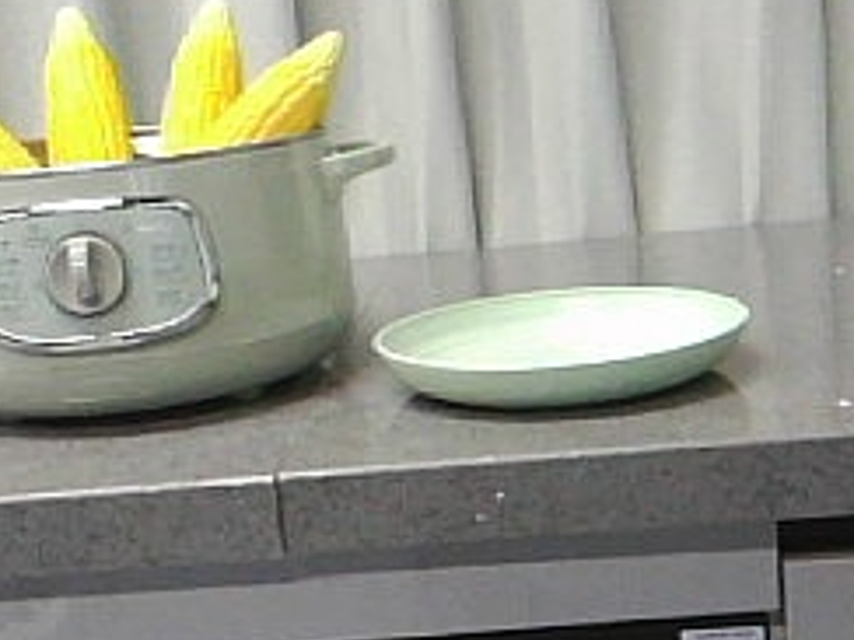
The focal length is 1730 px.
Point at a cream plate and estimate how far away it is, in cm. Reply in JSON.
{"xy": [551, 333], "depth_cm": 98.0}
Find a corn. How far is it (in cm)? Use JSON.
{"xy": [92, 127], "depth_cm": 101.5}
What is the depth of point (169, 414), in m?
0.911
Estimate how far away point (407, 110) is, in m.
1.376
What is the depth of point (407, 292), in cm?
122.0
